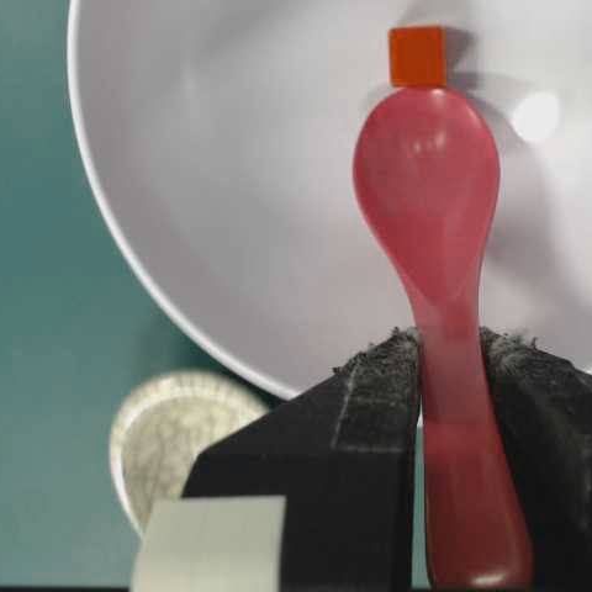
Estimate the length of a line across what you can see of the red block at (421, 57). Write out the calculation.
True span ~ 1.5 cm
Opposite edges: (389, 57), (445, 57)
Apparent span = 445 - 389 = 56 px
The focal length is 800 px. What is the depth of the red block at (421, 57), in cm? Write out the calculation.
Distance from the camera = focal length * true span / apparent span = 800 * 1.5 / 56 = 21.4 cm
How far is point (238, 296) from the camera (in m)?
0.211
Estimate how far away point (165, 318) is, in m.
0.272
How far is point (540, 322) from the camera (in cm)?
20.3
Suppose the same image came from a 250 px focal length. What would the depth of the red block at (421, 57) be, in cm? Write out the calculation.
Distance from the camera = focal length * true span / apparent span = 250 * 1.5 / 56 = 6.7 cm
